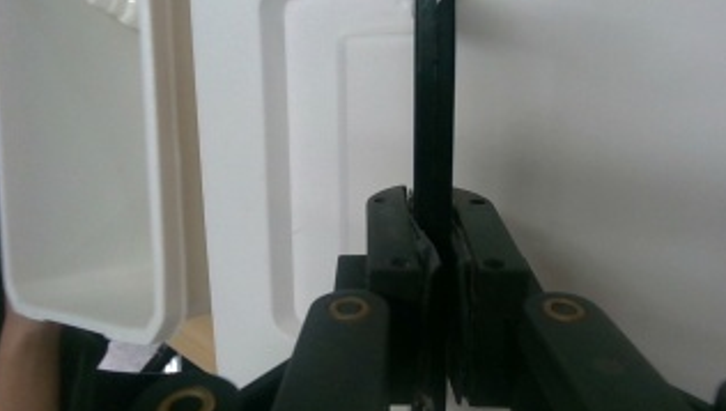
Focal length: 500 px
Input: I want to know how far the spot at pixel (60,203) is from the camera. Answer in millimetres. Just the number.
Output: 348
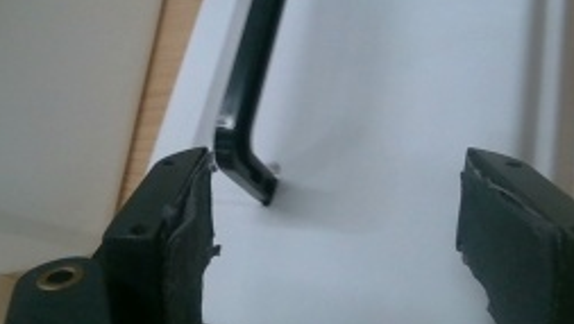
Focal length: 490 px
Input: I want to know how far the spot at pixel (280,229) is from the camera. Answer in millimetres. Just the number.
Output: 167
